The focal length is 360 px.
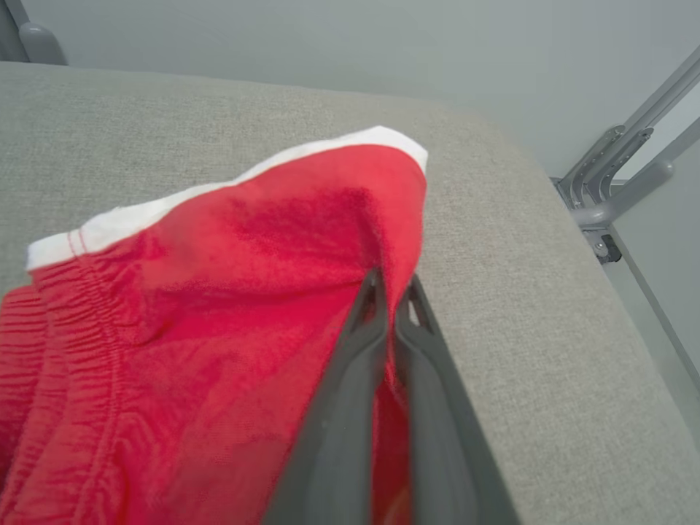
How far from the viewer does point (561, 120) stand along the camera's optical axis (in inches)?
25.23

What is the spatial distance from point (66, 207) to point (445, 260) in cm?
20.7

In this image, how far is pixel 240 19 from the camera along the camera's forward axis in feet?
1.540

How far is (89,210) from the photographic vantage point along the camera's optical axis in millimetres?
194

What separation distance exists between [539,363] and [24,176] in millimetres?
299

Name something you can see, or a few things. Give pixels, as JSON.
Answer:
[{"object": "garment", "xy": [221, 292]}]

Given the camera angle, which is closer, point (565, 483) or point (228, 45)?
point (565, 483)

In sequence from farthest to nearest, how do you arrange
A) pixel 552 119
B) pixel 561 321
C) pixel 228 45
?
1. pixel 552 119
2. pixel 228 45
3. pixel 561 321

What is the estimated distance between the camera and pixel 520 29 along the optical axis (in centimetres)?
49.3

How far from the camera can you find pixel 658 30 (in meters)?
0.494

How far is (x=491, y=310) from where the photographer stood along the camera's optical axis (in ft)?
0.701

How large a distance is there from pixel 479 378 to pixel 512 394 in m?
0.021

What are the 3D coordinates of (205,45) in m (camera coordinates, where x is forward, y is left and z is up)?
(0.494, 0.192, 0.291)

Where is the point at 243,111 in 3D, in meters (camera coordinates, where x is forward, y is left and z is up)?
(0.265, 0.076, 0.109)

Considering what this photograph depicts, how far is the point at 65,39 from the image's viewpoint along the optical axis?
1.554 feet

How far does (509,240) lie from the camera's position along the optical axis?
0.823 ft

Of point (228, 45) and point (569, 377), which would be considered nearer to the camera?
point (569, 377)

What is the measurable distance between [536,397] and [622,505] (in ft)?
0.227
